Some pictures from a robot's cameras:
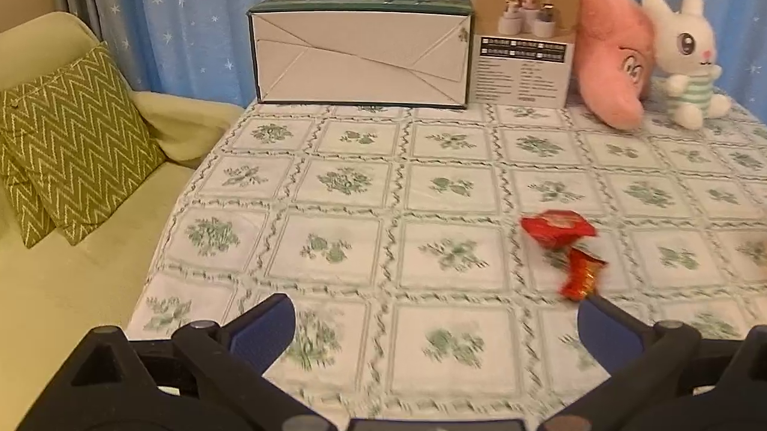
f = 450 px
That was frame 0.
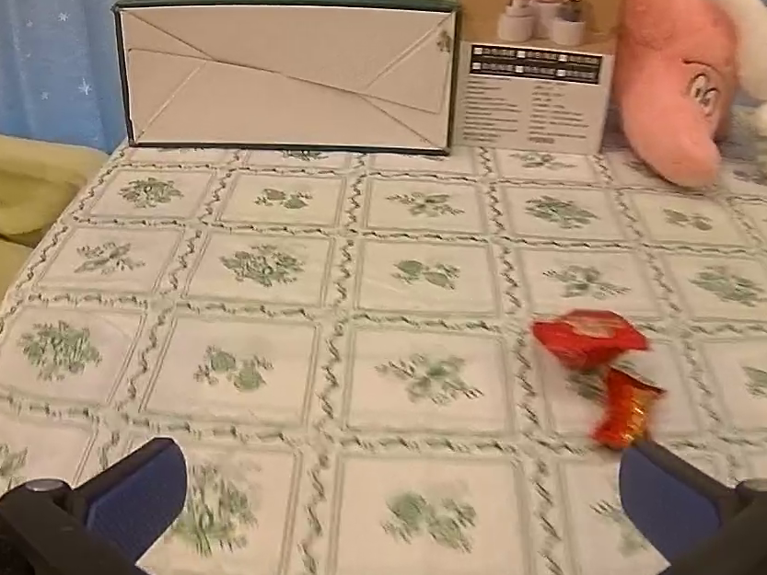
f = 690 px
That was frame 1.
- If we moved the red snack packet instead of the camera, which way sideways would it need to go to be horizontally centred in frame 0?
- Left.
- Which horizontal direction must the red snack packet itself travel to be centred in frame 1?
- Left.
